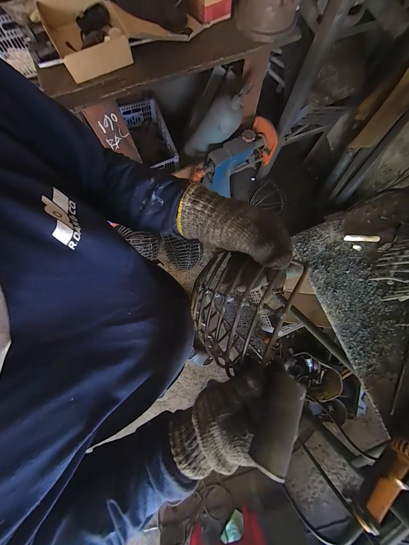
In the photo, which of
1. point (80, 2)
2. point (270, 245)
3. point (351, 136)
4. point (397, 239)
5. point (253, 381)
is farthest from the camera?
point (351, 136)

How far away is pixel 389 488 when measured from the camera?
0.329 meters

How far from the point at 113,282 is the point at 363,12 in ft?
3.890

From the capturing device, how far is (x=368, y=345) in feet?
1.335

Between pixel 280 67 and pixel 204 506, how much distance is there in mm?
2408

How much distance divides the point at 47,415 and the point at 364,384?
514 mm

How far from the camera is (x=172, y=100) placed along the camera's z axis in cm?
121.5

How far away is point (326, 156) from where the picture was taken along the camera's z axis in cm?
132.4

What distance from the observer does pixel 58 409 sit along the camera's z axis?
158 mm

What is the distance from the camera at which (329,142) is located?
1267 millimetres

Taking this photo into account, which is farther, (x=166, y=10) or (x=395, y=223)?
(x=166, y=10)

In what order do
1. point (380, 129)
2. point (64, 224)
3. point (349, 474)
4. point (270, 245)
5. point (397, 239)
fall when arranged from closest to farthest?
point (64, 224)
point (270, 245)
point (397, 239)
point (380, 129)
point (349, 474)

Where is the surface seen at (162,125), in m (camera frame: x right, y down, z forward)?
(-0.266, -0.940, 1.273)

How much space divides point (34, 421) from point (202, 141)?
1.238 metres

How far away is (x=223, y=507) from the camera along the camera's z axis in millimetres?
1072

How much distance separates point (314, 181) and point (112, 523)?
5.872 ft

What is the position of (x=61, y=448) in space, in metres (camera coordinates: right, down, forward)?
(-0.113, 0.140, 0.158)

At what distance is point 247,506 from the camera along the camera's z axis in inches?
41.97

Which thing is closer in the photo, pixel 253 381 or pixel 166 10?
pixel 253 381

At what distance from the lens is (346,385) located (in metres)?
1.146

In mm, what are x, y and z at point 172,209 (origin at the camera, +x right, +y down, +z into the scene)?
(-41, -82, 258)

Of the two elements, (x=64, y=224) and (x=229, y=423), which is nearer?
(x=64, y=224)

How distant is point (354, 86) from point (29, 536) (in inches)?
60.11
